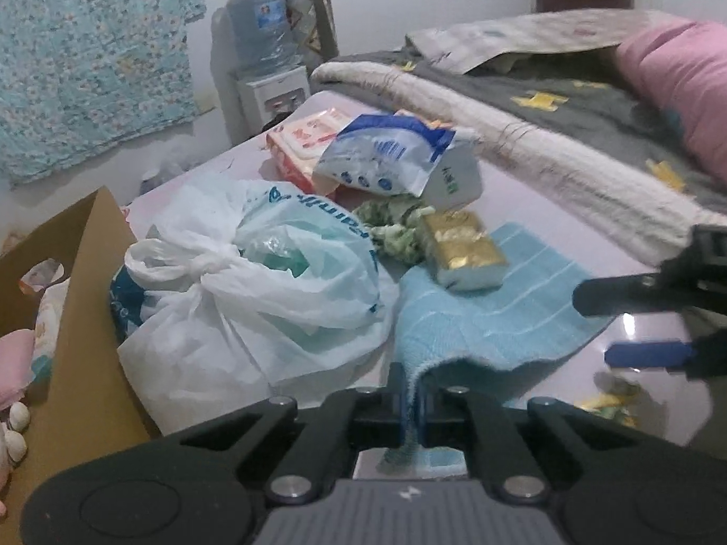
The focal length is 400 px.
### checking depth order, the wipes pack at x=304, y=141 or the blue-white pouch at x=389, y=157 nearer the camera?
The blue-white pouch.

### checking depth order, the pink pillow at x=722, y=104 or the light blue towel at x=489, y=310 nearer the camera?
The light blue towel.

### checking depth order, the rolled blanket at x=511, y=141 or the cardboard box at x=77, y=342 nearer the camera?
The cardboard box.

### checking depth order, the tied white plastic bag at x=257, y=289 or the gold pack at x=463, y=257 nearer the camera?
The tied white plastic bag.

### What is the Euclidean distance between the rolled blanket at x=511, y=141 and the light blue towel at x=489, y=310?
244 mm.

